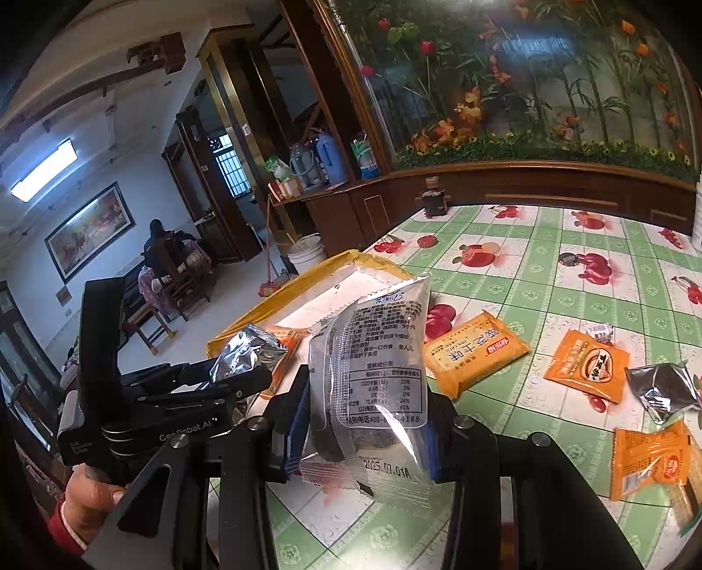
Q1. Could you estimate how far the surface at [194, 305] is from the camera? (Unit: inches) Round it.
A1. 115 inches

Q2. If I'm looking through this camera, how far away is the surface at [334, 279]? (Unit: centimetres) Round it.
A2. 46 centimetres

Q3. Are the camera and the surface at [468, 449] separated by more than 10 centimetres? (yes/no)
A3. No

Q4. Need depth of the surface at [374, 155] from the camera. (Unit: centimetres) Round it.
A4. 138 centimetres

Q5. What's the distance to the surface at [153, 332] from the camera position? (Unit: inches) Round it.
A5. 101 inches

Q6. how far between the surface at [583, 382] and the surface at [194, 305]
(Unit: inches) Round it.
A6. 139 inches

